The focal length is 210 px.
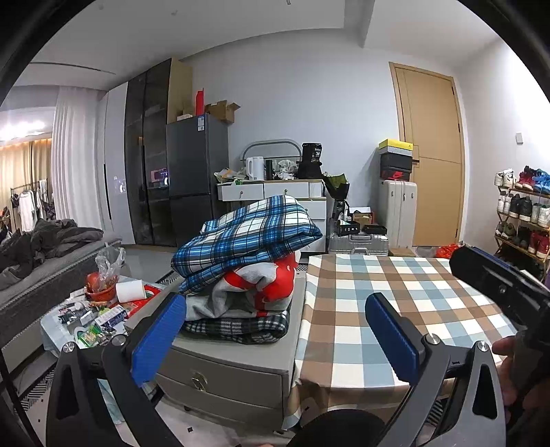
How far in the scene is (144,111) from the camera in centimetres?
157.9

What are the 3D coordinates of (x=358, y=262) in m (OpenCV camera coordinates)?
(0.312, 0.107, 0.741)

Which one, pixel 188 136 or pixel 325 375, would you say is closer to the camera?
pixel 325 375

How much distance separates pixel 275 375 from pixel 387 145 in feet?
5.831

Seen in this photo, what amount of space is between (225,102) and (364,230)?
172.3cm

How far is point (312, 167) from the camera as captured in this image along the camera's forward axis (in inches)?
63.20

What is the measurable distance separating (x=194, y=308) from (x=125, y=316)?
1.304ft

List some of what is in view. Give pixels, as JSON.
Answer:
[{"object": "checked tablecloth", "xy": [395, 303]}, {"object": "low grey cabinet", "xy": [227, 375]}]

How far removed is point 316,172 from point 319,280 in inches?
47.80

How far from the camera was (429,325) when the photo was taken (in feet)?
1.156

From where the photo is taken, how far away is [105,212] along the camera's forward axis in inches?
72.95

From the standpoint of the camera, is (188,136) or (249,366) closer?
(249,366)

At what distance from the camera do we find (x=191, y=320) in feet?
1.055

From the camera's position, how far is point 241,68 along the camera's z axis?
1.738m

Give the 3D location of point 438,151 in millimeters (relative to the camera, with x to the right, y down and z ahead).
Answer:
(1700, -846, 1572)

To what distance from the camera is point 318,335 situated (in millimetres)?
386

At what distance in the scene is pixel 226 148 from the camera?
6.404 feet
